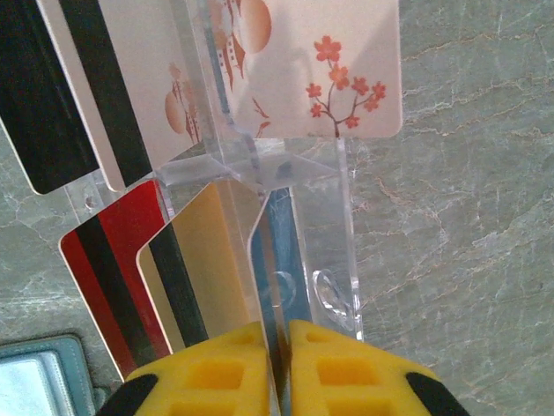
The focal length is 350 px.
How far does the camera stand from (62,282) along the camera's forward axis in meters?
0.177

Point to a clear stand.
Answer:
(342, 219)

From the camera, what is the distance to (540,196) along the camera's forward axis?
0.780 feet

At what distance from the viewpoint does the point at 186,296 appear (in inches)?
4.11

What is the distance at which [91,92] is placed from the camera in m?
0.073

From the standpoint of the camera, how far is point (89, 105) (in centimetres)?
7.2

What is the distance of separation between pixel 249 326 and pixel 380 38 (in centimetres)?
7.0

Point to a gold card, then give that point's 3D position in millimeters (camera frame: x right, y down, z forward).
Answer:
[210,254], at (-23, 16, 121)

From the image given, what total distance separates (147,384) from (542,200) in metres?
0.279

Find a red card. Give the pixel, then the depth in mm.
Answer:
[117, 254], 122 mm

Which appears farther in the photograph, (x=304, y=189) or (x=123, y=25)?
(x=304, y=189)

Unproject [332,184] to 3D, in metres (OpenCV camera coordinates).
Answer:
(0.031, -0.013, 0.195)

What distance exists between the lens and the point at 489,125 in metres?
0.208

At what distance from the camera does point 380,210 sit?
209mm

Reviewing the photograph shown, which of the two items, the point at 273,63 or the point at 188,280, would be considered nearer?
the point at 273,63

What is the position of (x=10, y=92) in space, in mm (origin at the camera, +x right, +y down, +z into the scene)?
(-67, -29, 86)

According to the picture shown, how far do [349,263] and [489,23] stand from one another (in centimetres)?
15.7

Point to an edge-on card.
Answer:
(276, 288)

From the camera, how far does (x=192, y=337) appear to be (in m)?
0.105

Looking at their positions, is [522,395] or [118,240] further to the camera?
[522,395]

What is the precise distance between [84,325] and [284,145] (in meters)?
0.147
